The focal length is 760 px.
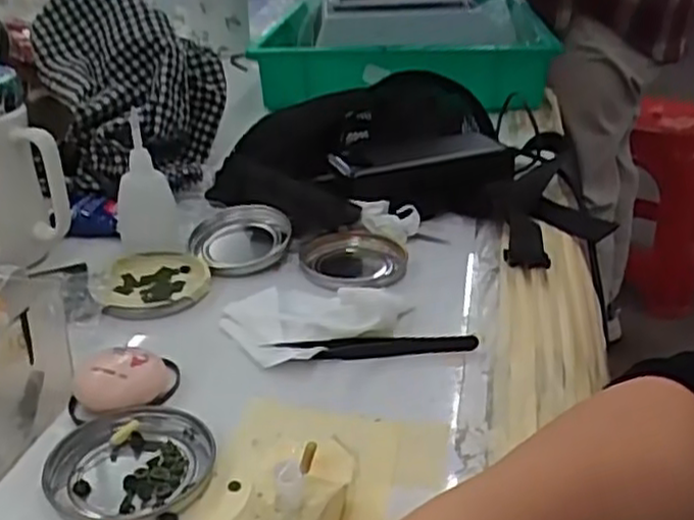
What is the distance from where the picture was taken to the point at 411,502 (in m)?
0.359

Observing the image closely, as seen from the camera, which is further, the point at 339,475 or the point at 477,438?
the point at 477,438

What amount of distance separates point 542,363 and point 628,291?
1.638 m

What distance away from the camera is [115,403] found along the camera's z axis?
1.331ft

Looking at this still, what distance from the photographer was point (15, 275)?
0.405 m

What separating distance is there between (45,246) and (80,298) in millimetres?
81

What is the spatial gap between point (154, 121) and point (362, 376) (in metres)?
0.337

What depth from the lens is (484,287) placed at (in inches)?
21.00

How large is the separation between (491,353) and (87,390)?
9.13 inches

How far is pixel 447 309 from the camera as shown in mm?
507

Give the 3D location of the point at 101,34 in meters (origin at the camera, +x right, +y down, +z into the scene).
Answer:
(-0.229, -0.211, 0.711)

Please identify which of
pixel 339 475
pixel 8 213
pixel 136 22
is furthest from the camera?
pixel 136 22

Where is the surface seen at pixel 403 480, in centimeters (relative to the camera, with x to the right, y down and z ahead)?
(2.7, 10.6, 36.6)

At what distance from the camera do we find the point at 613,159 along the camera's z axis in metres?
1.513

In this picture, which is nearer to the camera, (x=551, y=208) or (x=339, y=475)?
(x=339, y=475)

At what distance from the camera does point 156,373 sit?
1.394 ft

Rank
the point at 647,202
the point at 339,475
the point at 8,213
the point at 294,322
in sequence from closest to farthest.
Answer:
the point at 339,475 < the point at 294,322 < the point at 8,213 < the point at 647,202

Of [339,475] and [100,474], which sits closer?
[339,475]

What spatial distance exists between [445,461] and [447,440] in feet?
0.050

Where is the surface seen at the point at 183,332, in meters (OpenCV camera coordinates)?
(-0.103, 0.046, 0.481)

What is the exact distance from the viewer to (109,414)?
40.1 centimetres

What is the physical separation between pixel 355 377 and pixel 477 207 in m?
0.238

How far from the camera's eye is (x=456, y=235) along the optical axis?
2.011ft
